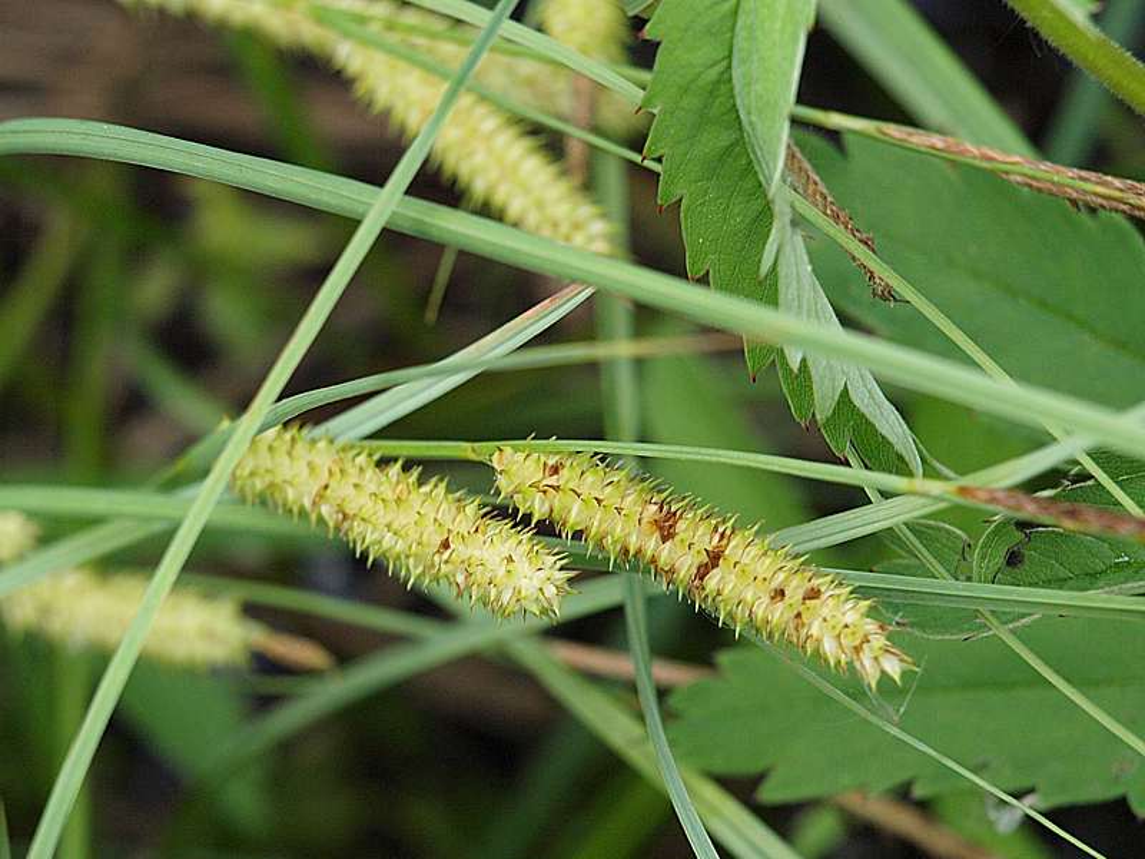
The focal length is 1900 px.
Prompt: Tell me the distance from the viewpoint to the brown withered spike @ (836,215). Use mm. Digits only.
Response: 228

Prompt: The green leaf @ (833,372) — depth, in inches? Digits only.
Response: 8.4

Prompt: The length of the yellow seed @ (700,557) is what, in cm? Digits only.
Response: 4.9

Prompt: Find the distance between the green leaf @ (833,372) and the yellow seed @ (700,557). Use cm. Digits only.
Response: 2.7

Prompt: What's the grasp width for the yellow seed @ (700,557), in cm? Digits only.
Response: 0.9

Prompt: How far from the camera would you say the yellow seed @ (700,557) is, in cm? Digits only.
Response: 20.2

